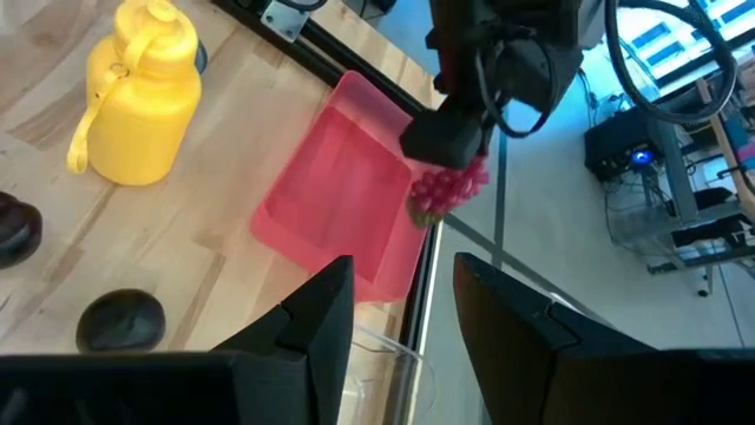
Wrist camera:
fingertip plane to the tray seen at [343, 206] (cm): 37.6
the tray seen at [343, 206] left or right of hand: left
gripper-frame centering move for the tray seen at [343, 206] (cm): left by 5.3, down by 11.6
